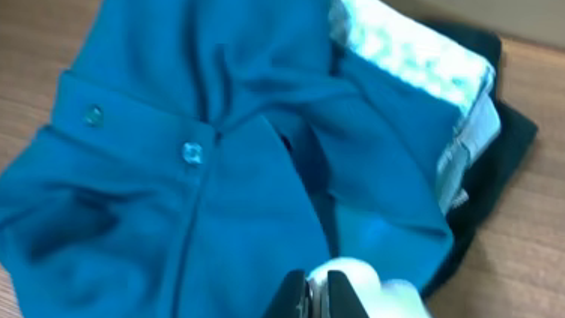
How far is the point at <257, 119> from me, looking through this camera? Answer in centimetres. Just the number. 23.7
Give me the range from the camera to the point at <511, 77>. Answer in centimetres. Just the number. 35.0
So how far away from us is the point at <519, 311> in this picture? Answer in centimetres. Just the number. 29.4
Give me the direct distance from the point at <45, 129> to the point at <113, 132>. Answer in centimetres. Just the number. 5.1
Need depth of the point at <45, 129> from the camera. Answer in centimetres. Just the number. 29.9
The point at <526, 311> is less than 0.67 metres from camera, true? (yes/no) Yes.
